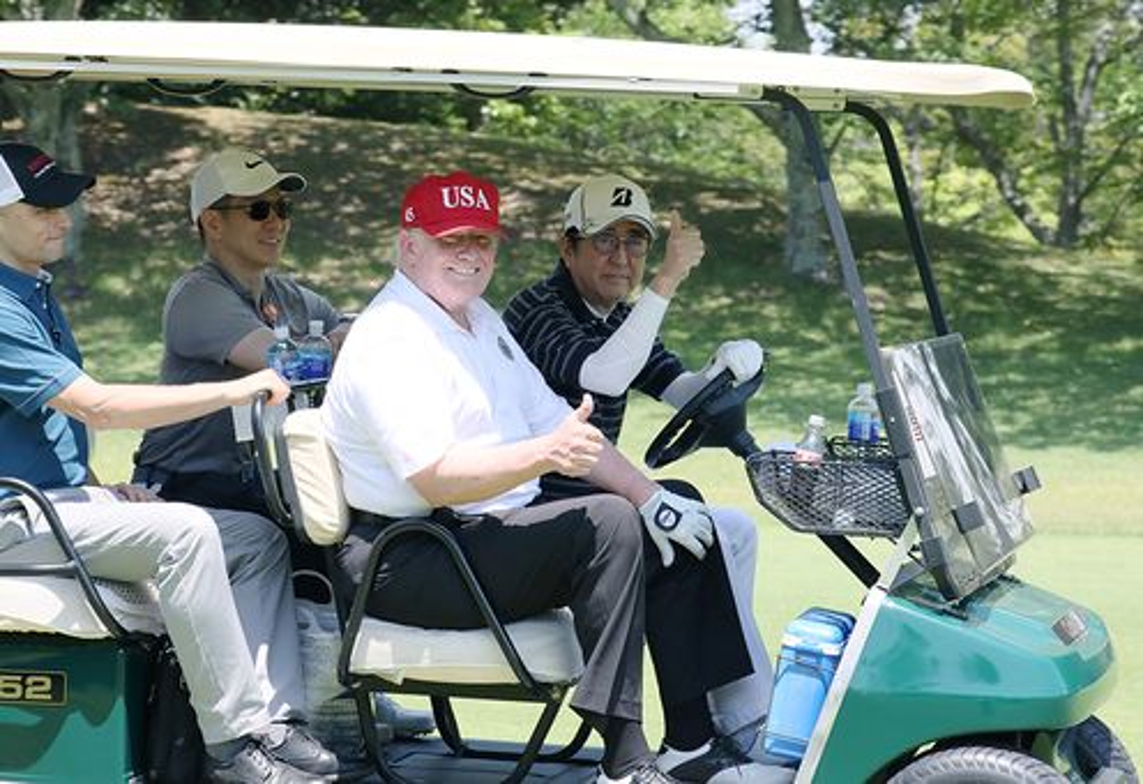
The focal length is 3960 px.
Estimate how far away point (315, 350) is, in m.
9.289
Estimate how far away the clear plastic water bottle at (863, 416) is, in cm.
853.1
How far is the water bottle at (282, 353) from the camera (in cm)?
907.0
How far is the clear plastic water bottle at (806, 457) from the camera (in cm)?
800.8
